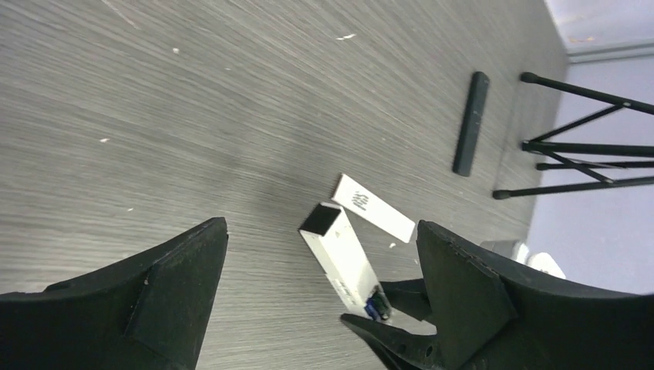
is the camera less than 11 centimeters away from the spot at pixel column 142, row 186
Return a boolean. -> False
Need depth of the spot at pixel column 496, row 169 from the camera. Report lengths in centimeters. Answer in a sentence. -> The range from the camera to the spot at pixel column 496, row 169 is 58.8 centimeters.
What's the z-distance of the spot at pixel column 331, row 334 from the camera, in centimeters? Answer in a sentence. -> The camera sees the spot at pixel column 331, row 334 at a depth of 35.7 centimeters.
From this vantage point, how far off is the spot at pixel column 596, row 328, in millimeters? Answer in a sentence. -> The spot at pixel column 596, row 328 has a depth from the camera of 51 millimeters.
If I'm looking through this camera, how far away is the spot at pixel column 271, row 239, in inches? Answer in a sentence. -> Along the camera's viewing axis, the spot at pixel column 271, row 239 is 11.4 inches out.
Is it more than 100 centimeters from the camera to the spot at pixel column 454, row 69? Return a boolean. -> False
